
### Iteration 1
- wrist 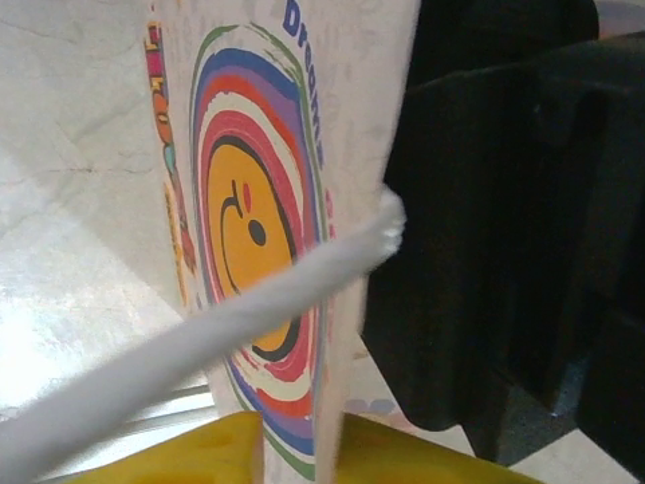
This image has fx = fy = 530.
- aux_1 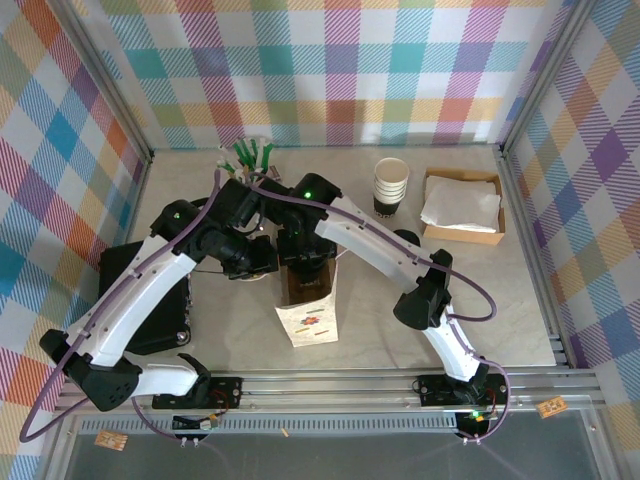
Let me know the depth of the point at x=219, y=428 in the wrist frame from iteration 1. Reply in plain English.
That's 0.081 meters.

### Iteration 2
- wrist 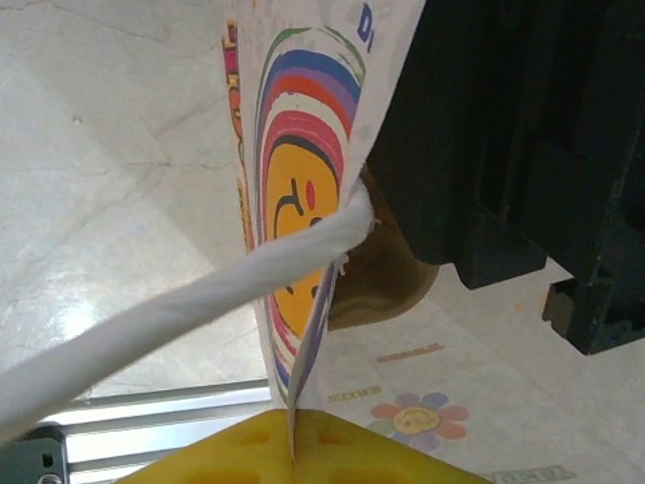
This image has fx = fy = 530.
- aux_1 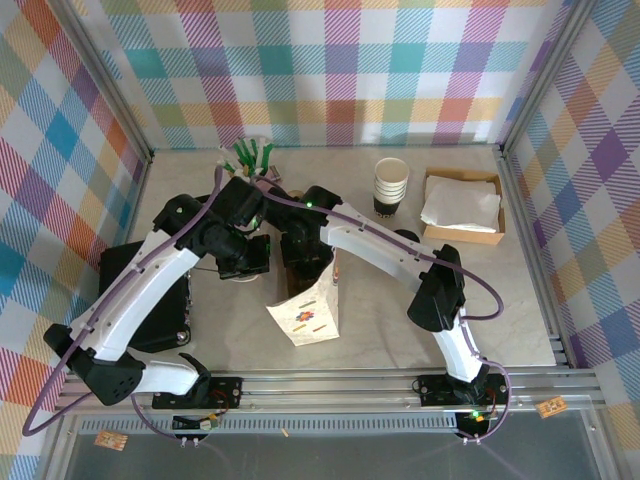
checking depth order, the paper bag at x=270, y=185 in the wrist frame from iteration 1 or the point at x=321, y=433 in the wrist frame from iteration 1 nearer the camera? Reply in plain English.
The point at x=321, y=433 in the wrist frame from iteration 1 is closer to the camera.
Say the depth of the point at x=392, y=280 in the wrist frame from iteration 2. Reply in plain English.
About 0.280 meters from the camera.
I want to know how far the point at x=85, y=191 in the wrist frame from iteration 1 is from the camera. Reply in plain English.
I'd estimate 0.287 meters.
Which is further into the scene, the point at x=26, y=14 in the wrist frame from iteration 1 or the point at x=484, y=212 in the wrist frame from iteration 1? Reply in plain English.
That's the point at x=26, y=14 in the wrist frame from iteration 1.
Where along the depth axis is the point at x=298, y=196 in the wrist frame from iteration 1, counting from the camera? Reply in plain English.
0.108 meters.
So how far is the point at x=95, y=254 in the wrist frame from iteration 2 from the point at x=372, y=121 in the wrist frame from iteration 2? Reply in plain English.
About 0.247 meters apart.
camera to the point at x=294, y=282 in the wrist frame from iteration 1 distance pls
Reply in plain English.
0.069 meters, roughly.
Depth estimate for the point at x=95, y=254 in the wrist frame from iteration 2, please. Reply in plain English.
0.301 meters or so.
